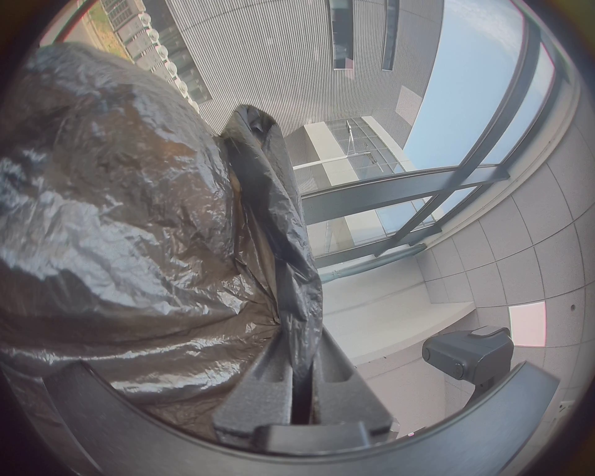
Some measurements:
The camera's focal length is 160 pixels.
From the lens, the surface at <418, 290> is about 9.0 feet away.
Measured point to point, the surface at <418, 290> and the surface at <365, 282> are 3.8 feet apart.
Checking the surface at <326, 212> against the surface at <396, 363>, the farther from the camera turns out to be the surface at <396, 363>.
